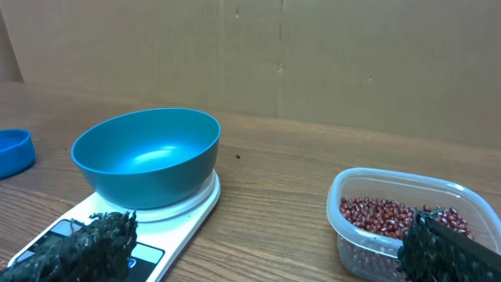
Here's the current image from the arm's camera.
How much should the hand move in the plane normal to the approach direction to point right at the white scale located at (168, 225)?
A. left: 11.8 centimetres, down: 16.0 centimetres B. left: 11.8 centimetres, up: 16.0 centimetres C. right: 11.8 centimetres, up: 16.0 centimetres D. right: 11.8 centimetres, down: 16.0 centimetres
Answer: A. left: 11.8 centimetres, down: 16.0 centimetres
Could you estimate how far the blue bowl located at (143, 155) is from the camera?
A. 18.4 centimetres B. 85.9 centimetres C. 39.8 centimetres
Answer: C. 39.8 centimetres
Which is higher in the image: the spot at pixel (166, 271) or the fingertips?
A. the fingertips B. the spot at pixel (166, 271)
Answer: A. the fingertips
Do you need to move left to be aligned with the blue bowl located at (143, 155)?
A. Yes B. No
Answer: A. Yes
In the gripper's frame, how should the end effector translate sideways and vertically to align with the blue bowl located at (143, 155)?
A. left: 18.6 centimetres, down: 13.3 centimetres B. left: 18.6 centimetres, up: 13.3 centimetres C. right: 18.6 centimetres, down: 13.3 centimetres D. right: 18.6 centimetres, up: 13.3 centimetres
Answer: A. left: 18.6 centimetres, down: 13.3 centimetres
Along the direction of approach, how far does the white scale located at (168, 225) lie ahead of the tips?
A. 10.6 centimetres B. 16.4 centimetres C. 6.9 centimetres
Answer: B. 16.4 centimetres
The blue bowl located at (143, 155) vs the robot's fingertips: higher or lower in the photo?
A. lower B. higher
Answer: B. higher
